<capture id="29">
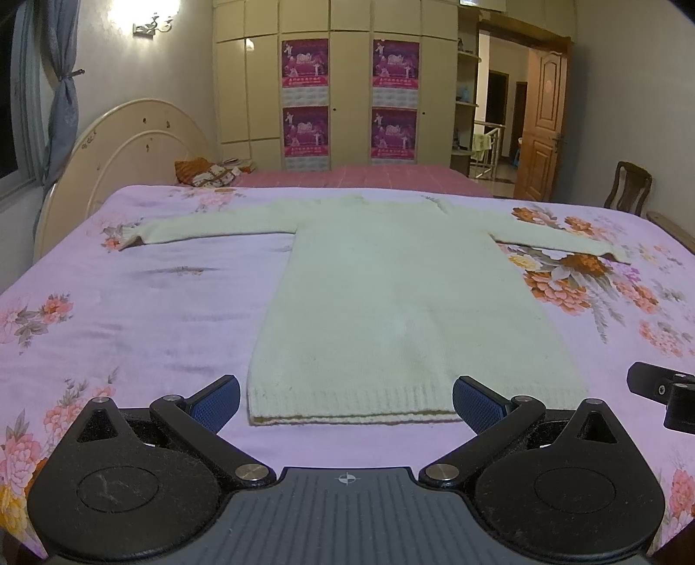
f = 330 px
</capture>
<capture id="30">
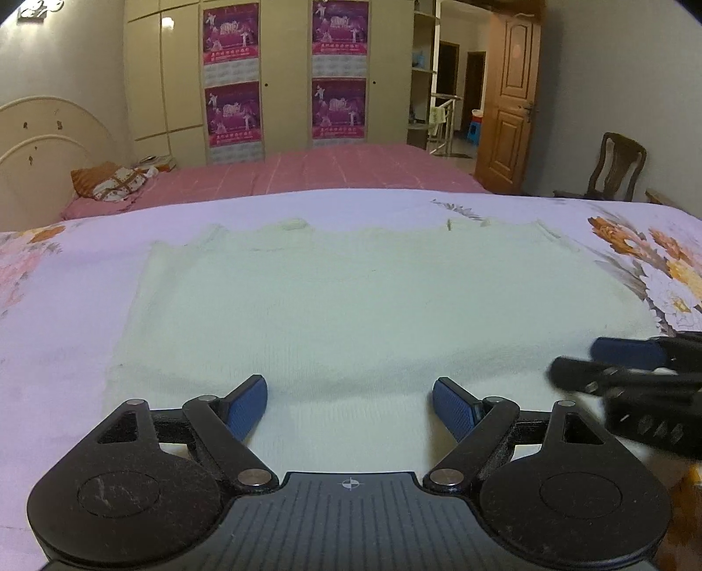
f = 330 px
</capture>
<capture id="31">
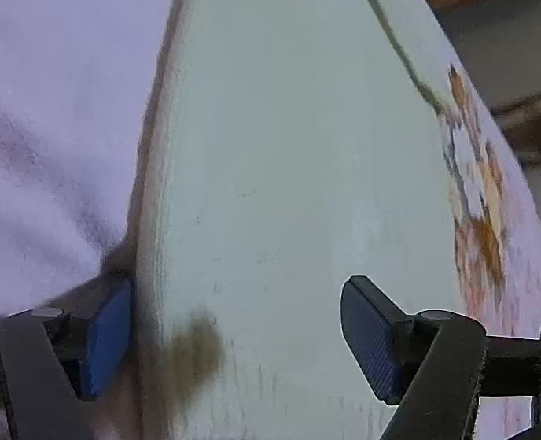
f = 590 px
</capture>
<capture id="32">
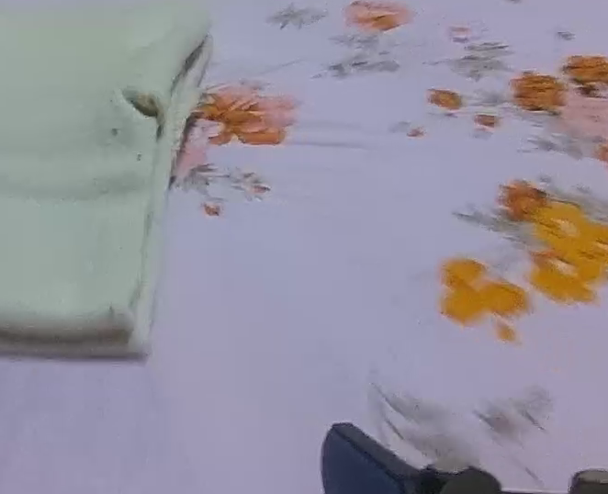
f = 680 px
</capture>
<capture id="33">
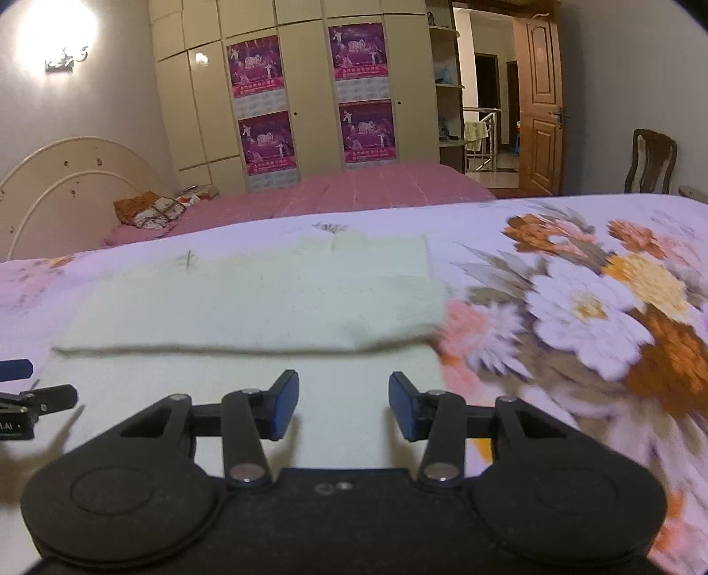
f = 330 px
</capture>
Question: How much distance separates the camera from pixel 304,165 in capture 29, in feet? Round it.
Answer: 9

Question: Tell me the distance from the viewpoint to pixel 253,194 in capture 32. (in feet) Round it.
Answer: 1

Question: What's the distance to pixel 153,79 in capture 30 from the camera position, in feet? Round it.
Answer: 5

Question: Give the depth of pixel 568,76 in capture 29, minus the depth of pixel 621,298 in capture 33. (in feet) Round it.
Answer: 5

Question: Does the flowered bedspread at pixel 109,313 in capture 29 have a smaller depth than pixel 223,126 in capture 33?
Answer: yes

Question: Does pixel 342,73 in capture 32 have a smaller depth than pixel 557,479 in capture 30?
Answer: no

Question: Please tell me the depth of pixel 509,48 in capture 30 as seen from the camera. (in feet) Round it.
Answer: 7

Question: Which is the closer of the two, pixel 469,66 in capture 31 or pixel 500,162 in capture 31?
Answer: pixel 500,162 in capture 31

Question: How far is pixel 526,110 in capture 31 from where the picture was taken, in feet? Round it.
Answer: 9

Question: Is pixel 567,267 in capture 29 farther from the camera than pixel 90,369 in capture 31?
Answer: yes

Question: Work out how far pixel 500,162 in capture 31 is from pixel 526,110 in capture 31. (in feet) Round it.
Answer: 7

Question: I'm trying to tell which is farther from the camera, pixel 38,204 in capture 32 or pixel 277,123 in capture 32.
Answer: pixel 277,123 in capture 32

